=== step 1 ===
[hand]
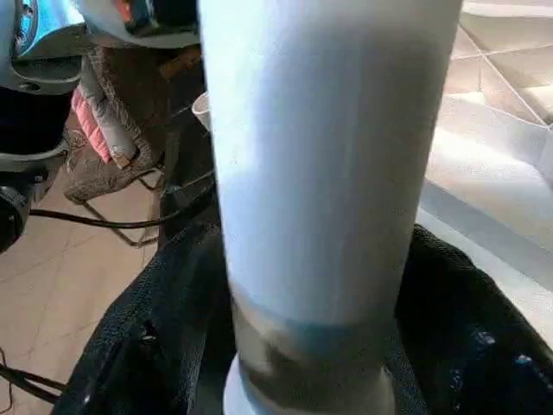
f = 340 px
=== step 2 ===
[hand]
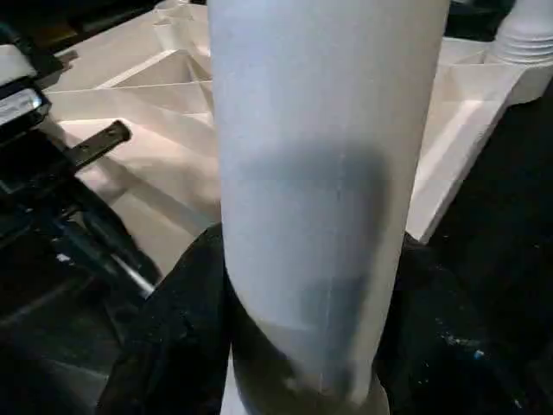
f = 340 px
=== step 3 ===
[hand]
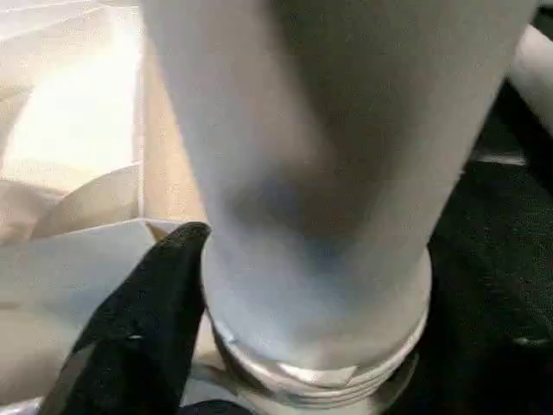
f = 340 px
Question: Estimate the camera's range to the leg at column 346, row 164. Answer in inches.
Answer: Looks like 1.8 inches.

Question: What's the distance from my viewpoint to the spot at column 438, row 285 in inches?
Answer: The camera is 3.0 inches from the spot at column 438, row 285.

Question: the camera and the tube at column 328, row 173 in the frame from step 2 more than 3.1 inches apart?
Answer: No.

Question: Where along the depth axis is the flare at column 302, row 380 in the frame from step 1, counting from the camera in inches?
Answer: 3.1 inches or so.

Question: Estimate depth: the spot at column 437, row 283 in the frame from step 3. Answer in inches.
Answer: Depth: 3.0 inches.

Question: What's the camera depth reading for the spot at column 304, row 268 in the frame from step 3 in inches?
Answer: About 2.4 inches from the camera.

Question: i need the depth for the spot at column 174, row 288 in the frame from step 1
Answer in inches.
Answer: 2.8 inches from the camera.

